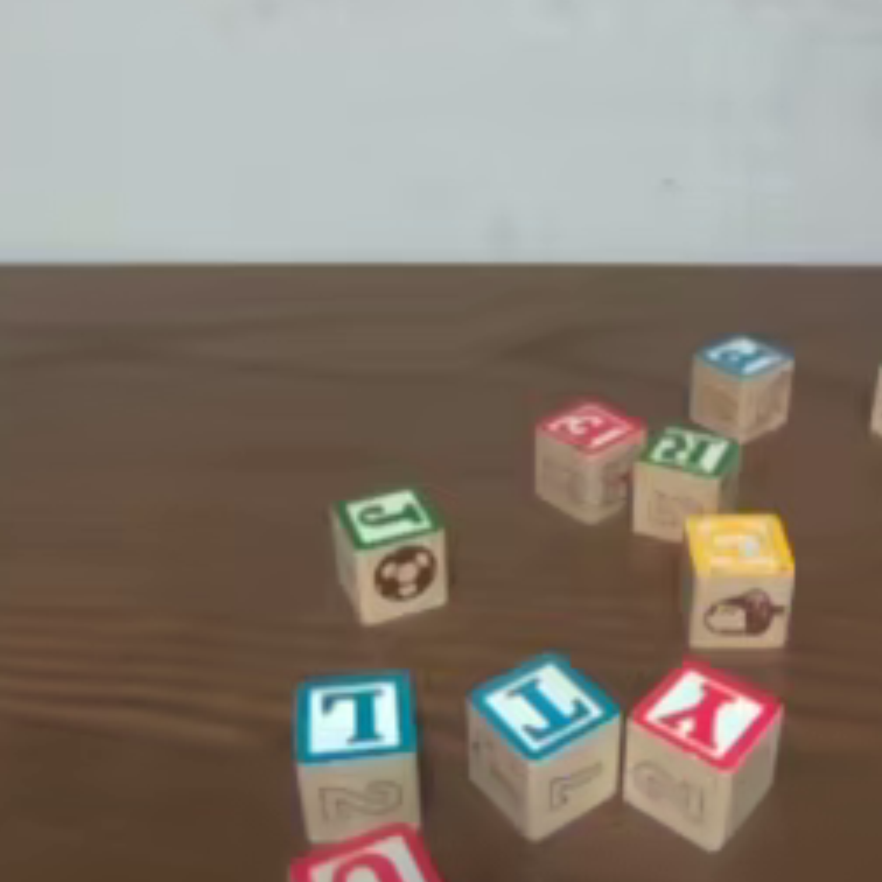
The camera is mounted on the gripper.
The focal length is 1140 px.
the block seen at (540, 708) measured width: 4.4 centimetres
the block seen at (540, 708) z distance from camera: 29.4 centimetres
